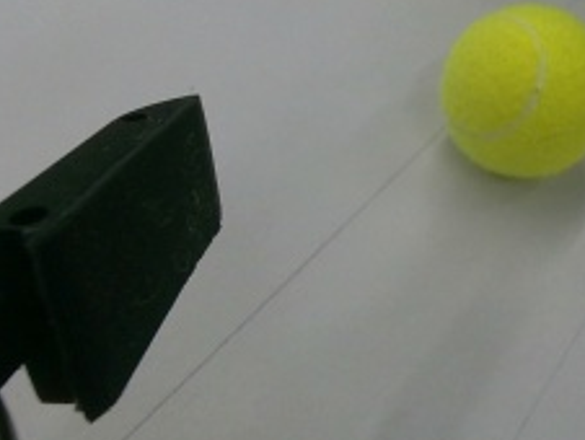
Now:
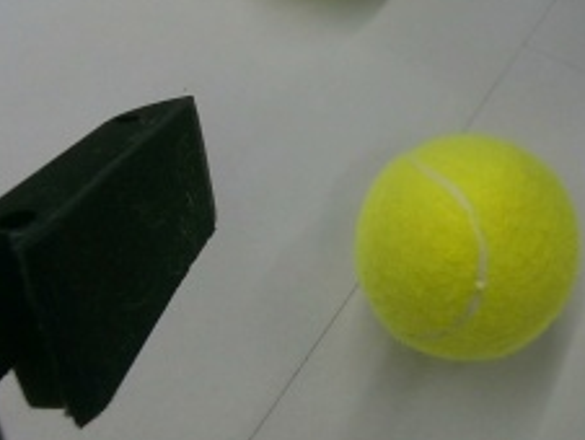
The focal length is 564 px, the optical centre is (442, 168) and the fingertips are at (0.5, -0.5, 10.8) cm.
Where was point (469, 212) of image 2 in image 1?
[534, 36]
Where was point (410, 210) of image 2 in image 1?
[489, 36]
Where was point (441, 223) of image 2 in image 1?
[513, 42]
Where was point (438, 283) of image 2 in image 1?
[508, 82]
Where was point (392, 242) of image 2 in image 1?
[475, 57]
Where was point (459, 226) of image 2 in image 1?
[526, 43]
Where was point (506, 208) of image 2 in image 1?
[561, 36]
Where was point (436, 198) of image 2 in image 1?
[510, 27]
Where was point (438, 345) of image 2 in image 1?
[501, 142]
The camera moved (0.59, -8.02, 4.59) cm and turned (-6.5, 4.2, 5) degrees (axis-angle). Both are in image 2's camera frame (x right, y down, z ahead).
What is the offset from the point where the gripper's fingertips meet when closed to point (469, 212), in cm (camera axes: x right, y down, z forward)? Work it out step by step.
Same point in image 1: (534, 36)
Lens distortion: small
With the camera's turn undone = (534, 36) rotated by (6.5, -4.2, -5) degrees = (479, -38)
Disparity in y = -38 - 212 = -250 px
Pixels from centre = -38 - 168 = -206 px
Depth = (focal length · move down - pixels from centre · move ahead) / disparity = (564 · (-8.02) - (-206) · 4.59) / (-250) = (-4523.28 - (-945.54)) / (-250) = -3577.74 / (-250) = 14.3 cm
Right of the camera = (x - centre x) · depth / focal length = (469 - 442) · 14.3 / 564 = 0.7 cm
Down from the camera = (y - centre y) · depth / focal length = (212 - 168) · 14.3 / 564 = 1.1 cm
Offset = (right, down, depth) - fingertips = (0.7, 1.1, 14.3) - (0.5, -0.5, 10.8) = (0.2, 1.6, 3.5) cm
Between the fingers? no
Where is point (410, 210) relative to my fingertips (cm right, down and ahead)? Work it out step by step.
Same point in image 1: (489, 36)
Lens distortion: small
With the camera's turn undone = (489, 36) rotated by (6.5, -4.2, -5) degrees = (434, -35)
Disparity in y = -35 - 210 = -245 px
Pixels from centre = -35 - 168 = -203 px
Depth = (focal length · move down - pixels from centre · move ahead) / disparity = (564 · (-8.02) - (-203) · 4.59) / (-245) = (-4523.28 - (-931.77)) / (-245) = -3591.51 / (-245) = 14.7 cm
Right of the camera = (x - centre x) · depth / focal length = (410 - 442) · 14.7 / 564 = -0.8 cm
Down from the camera = (y - centre y) · depth / focal length = (210 - 168) · 14.7 / 564 = 1.1 cm
Offset = (right, down, depth) - fingertips = (-0.8, 1.1, 14.7) - (0.5, -0.5, 10.8) = (-1.3, 1.6, 3.9) cm
Between the fingers? no
